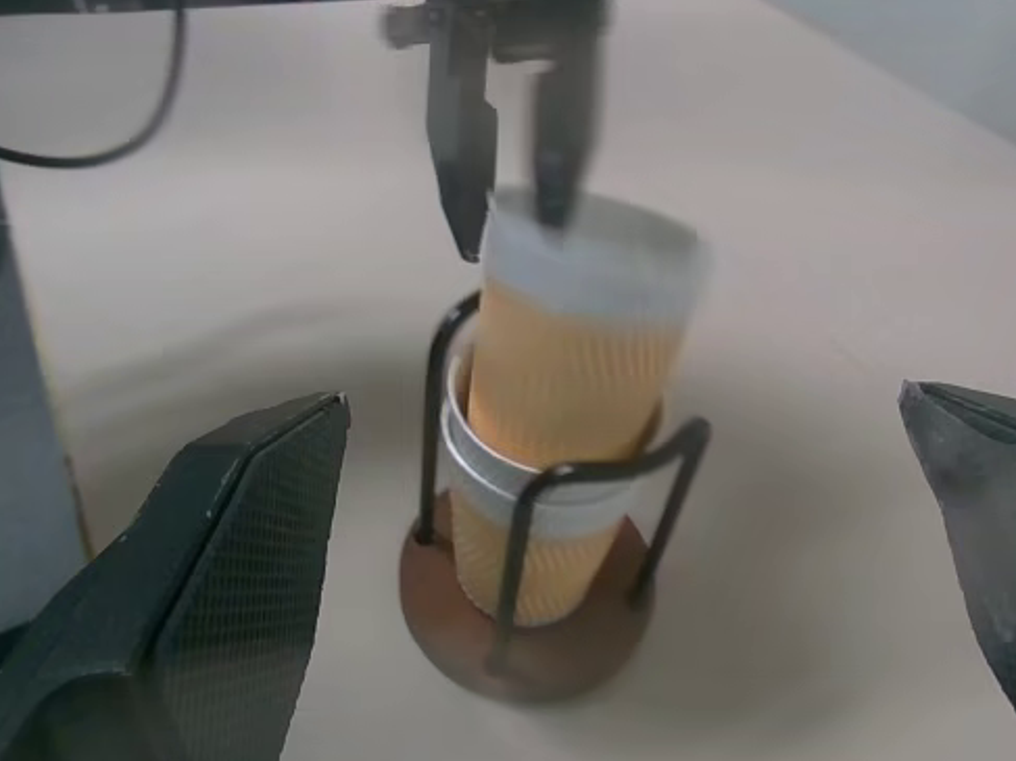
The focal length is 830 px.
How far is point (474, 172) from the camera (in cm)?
27.0
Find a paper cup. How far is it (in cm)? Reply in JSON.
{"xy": [589, 305], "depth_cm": 23.0}
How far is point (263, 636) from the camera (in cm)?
7.3
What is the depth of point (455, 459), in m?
0.278
